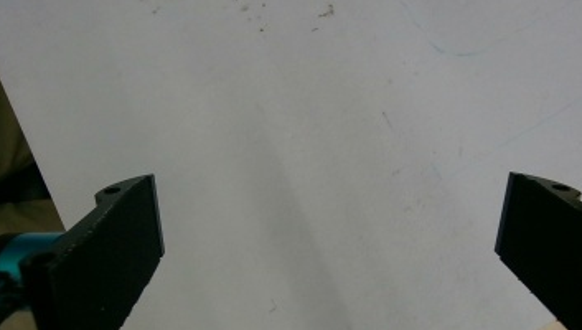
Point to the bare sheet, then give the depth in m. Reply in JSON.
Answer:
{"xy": [312, 132], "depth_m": 0.263}

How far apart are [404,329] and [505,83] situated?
7.93 inches

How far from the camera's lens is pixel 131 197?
0.084m

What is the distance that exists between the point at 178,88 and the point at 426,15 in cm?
20.3

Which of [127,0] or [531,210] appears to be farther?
[127,0]

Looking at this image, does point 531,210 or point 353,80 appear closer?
point 531,210

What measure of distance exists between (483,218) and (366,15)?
17.8 cm

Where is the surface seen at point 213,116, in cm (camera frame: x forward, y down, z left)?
(26.1, -3.5, 5.6)

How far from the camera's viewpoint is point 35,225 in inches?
14.83

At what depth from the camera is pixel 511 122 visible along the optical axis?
27.5 cm

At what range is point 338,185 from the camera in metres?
0.257

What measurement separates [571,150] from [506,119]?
0.054 meters

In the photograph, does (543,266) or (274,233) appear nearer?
(543,266)

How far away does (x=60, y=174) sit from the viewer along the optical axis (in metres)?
0.247

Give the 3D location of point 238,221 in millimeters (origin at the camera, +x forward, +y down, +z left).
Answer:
(248, 39, 36)

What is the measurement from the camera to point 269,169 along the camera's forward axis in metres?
0.256

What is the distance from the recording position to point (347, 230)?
0.252 metres

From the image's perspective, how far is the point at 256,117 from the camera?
0.263 metres
